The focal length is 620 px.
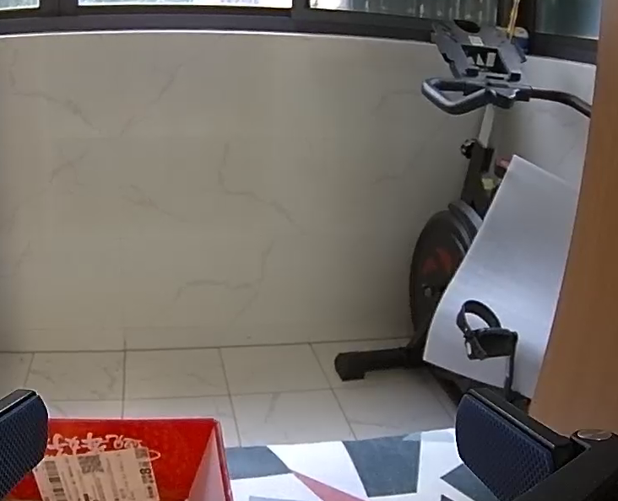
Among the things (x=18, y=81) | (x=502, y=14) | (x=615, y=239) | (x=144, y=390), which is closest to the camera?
(x=615, y=239)

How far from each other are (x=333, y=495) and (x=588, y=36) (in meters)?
1.603

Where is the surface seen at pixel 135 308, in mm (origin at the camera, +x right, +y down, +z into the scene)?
(-547, 184, 1943)

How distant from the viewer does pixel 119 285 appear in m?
1.907

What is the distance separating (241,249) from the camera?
195.9 centimetres

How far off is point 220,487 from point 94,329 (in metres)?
1.519

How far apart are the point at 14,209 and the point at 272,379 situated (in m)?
0.938

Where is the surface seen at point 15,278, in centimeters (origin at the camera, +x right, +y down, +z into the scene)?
(-91.0, 9.0, 181.7)

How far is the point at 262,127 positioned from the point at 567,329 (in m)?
1.266

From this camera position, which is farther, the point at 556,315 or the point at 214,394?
the point at 214,394

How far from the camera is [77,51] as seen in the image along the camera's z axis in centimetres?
164.3

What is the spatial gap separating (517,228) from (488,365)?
0.341 m

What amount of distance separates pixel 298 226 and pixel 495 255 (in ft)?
2.297

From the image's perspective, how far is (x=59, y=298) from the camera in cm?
187.3

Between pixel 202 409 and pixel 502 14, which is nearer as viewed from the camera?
pixel 202 409

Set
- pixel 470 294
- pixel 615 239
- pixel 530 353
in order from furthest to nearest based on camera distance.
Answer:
pixel 470 294, pixel 530 353, pixel 615 239

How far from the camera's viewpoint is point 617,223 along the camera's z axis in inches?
26.43

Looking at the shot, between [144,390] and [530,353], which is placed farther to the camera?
[144,390]

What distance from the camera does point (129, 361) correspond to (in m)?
1.923

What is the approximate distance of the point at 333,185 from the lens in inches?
77.03

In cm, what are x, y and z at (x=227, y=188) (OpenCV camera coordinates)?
(-24.4, -18.7, 188.5)

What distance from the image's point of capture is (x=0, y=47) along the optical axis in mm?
1582

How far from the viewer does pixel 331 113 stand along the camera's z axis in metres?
1.882
